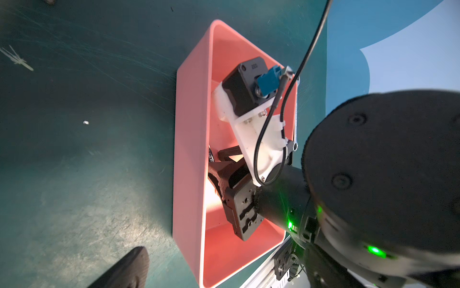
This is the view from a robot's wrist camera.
In the pointing direction, the distance still to close between the jaws and the salmon-pink storage box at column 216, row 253 is 6.1 centimetres.
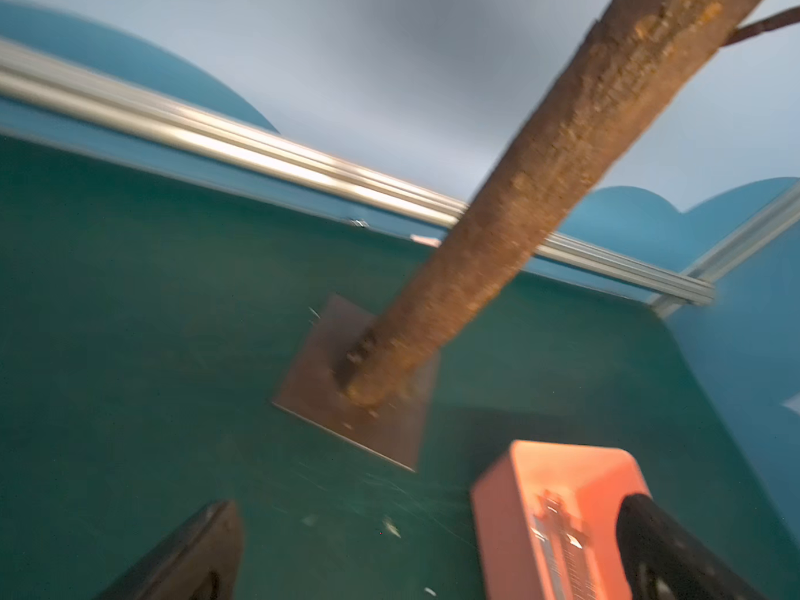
In the pointing direction, the distance still to close between the jaws and the salmon-pink storage box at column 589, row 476 is 20.6 centimetres.
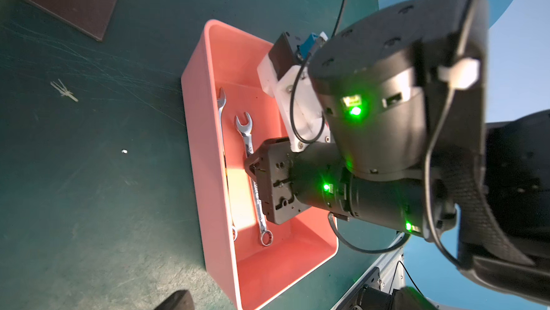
In the pointing direction, the distance still to close between the jaws and the salmon-pink storage box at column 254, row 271 is 10.3 centimetres.
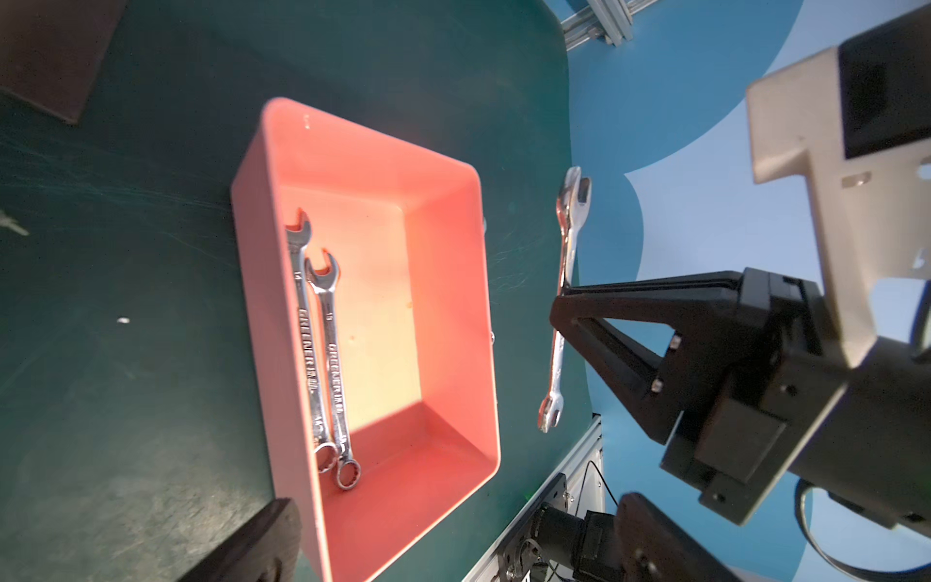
In the pointing direction, the distance still to close between the jaws and the smaller wrench at column 298, row 237 is 15.4 centimetres.
